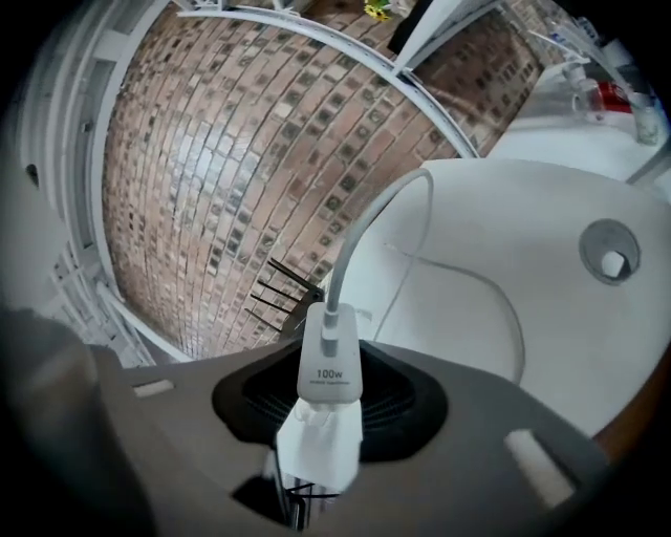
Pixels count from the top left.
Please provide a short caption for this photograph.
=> A wide-angle wrist-camera view looks past a gripper towards a white table and a patterned brick-like surface.
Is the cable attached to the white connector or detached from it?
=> The cable is attached to the white connector.
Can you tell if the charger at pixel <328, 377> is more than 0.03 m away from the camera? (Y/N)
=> Y
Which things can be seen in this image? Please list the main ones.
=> The image shows a white plug marked 100W, a pale cable, a white tabletop with a round hole, a patterned brick-like surface and some yellow flowers.
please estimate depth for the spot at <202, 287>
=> 0.704 m
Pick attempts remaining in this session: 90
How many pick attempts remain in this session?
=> There are 90 pick attempts remaining in this session.
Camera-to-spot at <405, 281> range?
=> 0.251 m
